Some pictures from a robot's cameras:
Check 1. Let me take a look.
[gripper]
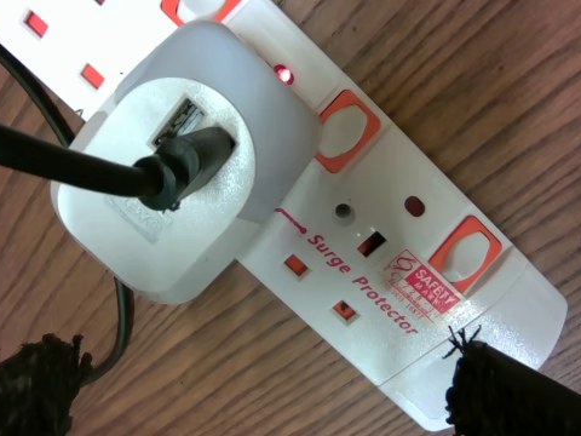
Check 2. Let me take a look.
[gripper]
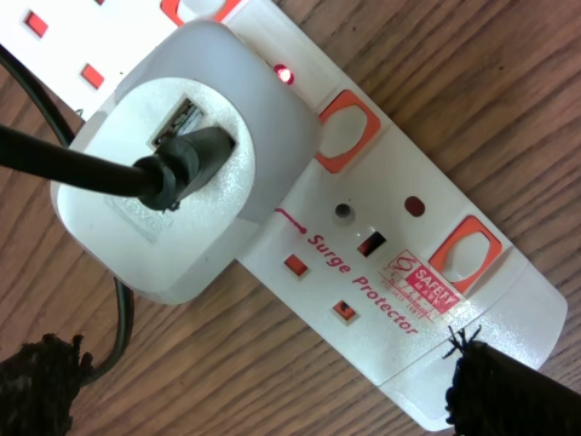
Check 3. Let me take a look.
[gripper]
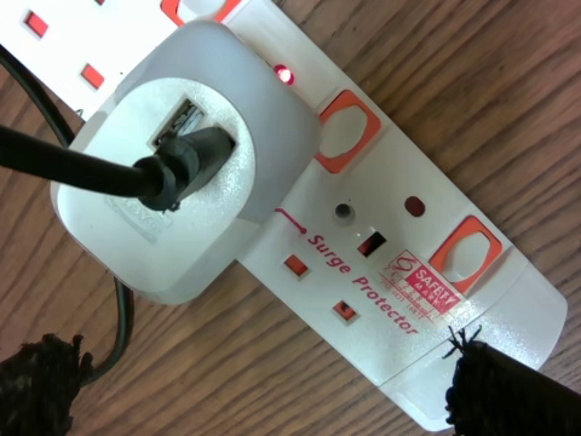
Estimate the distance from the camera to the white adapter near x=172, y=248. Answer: 0.093 meters
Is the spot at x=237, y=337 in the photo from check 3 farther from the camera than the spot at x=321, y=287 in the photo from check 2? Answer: yes
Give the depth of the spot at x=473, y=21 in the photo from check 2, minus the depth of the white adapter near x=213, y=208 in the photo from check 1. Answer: 0.037 meters
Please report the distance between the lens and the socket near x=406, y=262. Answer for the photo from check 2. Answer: 0.123 meters
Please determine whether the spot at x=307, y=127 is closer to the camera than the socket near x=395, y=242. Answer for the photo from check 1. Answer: yes
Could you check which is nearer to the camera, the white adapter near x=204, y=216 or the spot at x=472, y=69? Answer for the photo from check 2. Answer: the white adapter near x=204, y=216
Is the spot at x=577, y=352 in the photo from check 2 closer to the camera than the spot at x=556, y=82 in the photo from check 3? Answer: no
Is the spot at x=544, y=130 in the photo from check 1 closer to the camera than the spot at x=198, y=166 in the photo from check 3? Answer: no
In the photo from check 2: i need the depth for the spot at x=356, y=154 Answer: 0.117 meters
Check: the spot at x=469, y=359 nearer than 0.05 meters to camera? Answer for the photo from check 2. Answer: no
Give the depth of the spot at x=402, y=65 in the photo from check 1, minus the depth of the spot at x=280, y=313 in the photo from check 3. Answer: -0.031 meters
